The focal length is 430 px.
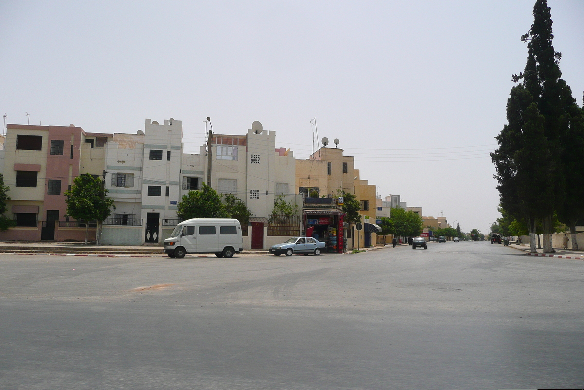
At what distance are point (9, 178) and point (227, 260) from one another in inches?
1219

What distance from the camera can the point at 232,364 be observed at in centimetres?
493

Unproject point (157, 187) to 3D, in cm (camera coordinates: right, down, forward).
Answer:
(-1362, -71, 4347)

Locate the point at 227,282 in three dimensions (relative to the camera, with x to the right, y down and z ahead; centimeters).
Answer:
(-206, 275, 1359)

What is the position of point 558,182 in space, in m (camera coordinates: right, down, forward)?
(23.91, -1.11, 38.47)

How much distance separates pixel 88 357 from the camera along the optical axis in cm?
508

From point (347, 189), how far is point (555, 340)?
5654cm

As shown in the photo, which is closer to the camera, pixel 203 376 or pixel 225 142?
pixel 203 376

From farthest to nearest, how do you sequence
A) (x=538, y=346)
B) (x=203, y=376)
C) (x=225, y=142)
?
(x=225, y=142) → (x=538, y=346) → (x=203, y=376)

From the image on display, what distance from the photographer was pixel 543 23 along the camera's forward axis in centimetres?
4091

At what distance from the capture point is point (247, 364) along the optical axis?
4.94 m

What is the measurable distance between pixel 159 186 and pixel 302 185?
18278mm

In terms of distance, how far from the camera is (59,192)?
4406cm

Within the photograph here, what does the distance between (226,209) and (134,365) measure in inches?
1504

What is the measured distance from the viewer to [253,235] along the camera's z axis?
43875 mm

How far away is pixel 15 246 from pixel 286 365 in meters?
34.9

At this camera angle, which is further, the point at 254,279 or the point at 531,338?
the point at 254,279

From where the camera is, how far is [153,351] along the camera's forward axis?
5402 mm

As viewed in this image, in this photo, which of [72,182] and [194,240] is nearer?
[194,240]

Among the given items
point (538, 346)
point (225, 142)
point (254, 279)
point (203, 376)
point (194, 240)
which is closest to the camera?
point (203, 376)

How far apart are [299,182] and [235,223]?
82.7 ft

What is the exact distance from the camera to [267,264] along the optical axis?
21953 mm

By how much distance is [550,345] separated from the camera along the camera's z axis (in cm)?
595
